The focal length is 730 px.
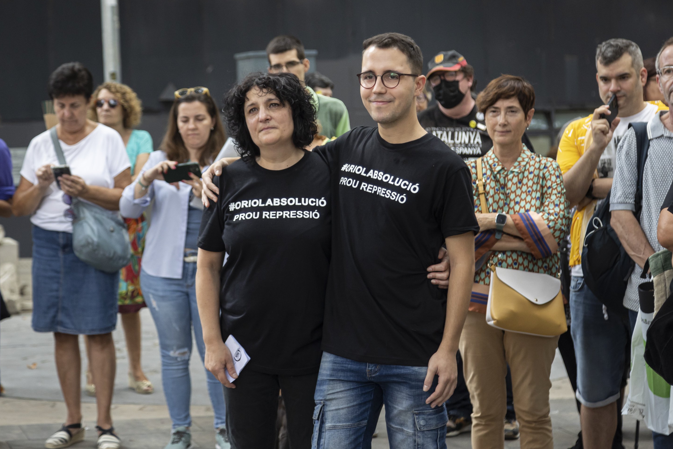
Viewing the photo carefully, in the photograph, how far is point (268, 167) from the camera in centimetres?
291

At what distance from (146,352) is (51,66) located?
21.2 feet

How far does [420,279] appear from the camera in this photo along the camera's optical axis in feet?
8.85

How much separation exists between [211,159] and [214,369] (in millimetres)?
2123

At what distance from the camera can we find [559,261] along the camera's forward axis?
12.4 ft

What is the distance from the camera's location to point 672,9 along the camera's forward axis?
13772 millimetres

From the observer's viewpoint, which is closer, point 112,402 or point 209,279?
point 209,279

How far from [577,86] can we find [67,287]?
36.9ft

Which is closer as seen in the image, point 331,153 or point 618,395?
point 331,153

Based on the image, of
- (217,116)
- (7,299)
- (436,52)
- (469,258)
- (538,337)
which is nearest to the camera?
(469,258)

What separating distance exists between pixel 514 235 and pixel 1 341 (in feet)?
21.0

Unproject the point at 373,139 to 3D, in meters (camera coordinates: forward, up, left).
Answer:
(2.83, 0.33, -0.14)

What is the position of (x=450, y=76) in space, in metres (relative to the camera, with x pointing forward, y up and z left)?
(5.02, 1.02, -0.78)

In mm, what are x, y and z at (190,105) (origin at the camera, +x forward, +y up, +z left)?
(4610, 747, 918)

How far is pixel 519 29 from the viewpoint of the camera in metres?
13.2

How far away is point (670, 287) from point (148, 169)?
9.70ft

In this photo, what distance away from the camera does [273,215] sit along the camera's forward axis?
2.79 metres

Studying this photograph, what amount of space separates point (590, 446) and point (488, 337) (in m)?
0.87

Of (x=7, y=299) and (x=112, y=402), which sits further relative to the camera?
(x=7, y=299)

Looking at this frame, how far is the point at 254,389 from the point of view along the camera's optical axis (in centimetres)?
288

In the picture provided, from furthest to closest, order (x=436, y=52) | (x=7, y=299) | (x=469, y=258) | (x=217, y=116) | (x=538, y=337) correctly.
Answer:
(x=436, y=52) > (x=7, y=299) > (x=217, y=116) > (x=538, y=337) > (x=469, y=258)

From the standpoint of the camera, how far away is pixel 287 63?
514cm

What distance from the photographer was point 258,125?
2.87 meters
